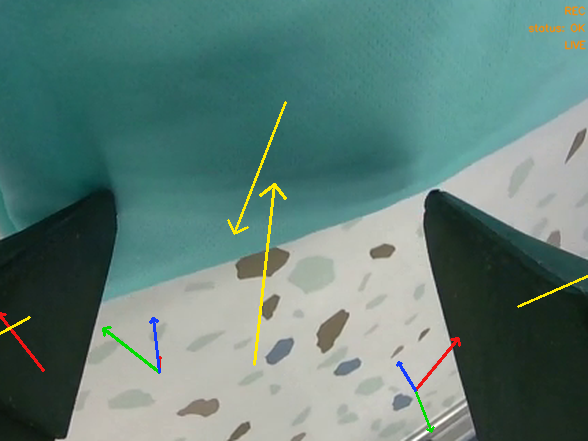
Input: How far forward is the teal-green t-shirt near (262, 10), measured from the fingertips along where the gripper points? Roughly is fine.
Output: 1 in
